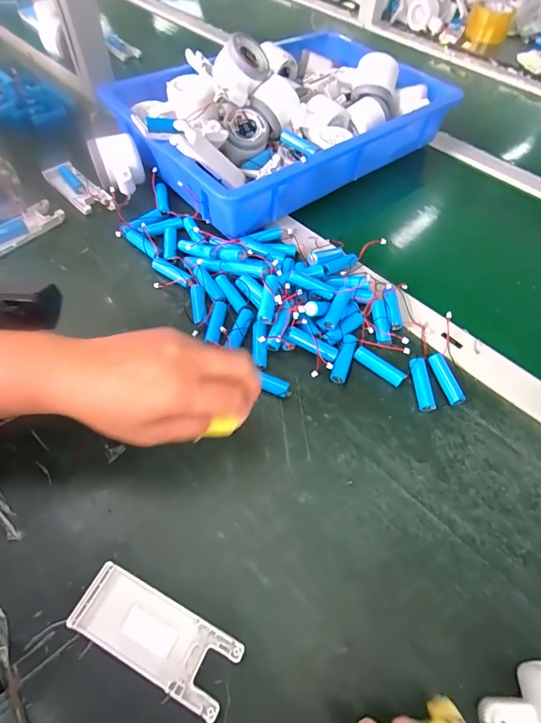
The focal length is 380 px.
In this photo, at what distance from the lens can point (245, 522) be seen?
298 millimetres

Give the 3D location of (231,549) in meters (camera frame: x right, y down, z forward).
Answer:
(-0.028, 0.137, 0.289)

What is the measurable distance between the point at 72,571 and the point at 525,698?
0.295 metres

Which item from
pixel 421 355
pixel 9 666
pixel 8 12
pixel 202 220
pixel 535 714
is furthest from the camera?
pixel 8 12

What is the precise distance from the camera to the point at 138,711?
0.240 meters

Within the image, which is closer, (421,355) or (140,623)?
(140,623)

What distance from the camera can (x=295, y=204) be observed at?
1.524 ft

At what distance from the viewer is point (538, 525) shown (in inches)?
11.96

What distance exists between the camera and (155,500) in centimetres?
30.3

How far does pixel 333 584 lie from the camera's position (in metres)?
0.277

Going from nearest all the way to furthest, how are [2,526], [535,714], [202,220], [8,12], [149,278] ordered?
[535,714], [2,526], [149,278], [202,220], [8,12]

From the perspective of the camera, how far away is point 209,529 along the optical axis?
29.5 cm

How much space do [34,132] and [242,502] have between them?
2.138ft

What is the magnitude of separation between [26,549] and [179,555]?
0.352 feet

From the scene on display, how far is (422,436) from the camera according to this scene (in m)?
0.340

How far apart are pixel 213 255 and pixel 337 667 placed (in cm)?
36.8

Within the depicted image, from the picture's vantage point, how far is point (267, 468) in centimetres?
32.0

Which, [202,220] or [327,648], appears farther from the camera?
[202,220]

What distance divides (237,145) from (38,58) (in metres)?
0.499

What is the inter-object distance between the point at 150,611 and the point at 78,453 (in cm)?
13.1

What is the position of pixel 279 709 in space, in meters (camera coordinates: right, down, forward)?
(0.006, 0.210, 0.242)

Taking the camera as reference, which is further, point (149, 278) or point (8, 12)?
point (8, 12)

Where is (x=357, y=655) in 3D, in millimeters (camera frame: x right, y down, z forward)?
(57, 190, 257)
